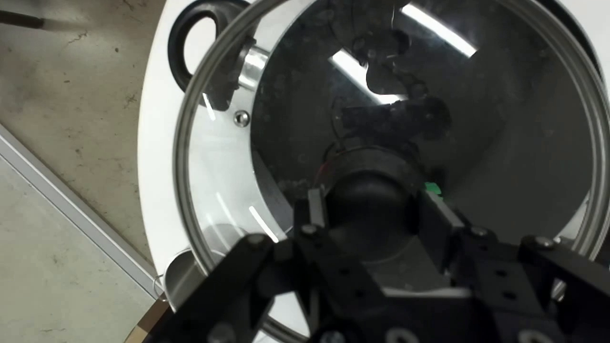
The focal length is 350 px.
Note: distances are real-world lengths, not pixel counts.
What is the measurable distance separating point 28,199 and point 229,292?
5.301 feet

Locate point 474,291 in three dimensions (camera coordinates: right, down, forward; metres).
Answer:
(0.046, 0.033, 0.095)

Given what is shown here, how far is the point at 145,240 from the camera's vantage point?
4.397 feet

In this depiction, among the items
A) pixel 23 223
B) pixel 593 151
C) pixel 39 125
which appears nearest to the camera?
pixel 593 151

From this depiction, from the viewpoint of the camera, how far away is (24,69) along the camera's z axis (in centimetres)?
120.1

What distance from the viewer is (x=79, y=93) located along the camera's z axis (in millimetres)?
1194

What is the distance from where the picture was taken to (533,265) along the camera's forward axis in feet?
0.380

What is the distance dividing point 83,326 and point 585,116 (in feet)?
6.031

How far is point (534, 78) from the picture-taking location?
0.189 m

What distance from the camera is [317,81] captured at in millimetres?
207

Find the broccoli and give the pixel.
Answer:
(432, 188)

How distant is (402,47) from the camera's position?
196 millimetres

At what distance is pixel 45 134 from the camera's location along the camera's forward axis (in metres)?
1.266

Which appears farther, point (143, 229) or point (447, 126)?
point (143, 229)

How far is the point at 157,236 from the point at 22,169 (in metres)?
1.210

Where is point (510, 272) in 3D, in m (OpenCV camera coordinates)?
(0.057, 0.028, 0.098)

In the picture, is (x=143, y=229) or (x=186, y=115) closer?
(x=186, y=115)

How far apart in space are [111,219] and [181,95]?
115.9cm
